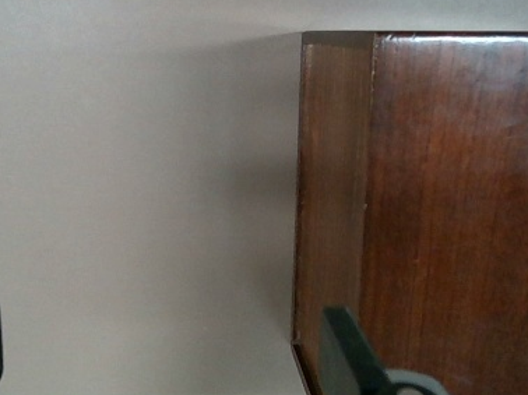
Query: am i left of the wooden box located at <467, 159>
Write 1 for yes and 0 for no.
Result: 1
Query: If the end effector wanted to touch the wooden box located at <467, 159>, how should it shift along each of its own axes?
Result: 7.4 inches right, then 1.0 inches up, then 7.5 inches forward
